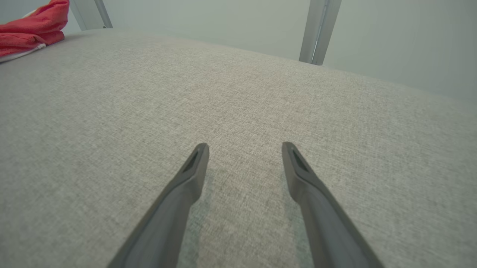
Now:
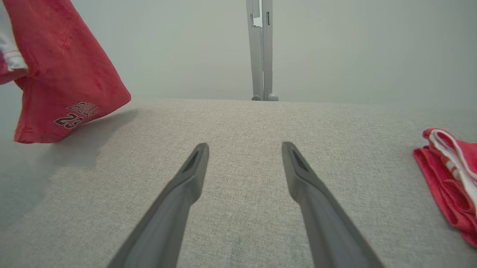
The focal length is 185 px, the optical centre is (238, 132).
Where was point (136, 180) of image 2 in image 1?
[109, 126]
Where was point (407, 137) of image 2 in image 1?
out of view
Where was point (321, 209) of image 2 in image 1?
on the gripper
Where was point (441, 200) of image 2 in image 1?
out of view
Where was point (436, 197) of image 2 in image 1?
out of view
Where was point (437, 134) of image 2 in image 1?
out of view
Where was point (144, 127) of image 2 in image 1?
[150, 62]
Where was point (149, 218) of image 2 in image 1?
on the gripper
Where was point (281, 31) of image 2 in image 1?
out of view
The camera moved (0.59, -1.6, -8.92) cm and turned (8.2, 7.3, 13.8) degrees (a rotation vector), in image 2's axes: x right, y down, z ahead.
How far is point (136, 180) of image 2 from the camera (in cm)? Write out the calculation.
Same point in image 1: (109, 126)
Lens distortion: small
With the camera's turn undone = (109, 126) rotated by (-8.2, -7.3, -13.8) degrees = (74, 191)
Parallax in x = 74 - 136 = -62 px
Pixels from centre = 74 - 238 = -164 px
Depth = (focal length * move right - pixels from centre * move ahead) / parallax = (185 * 0.59 - (-164) * (-8.92)) / (-62) = (109.15 - 1462.88) / (-62) = -1353.73 / (-62) = 21.8 cm
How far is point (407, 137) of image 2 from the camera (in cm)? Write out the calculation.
Same point in image 1: out of view, so can't triangulate
Depth by eye ~ 23.0 cm
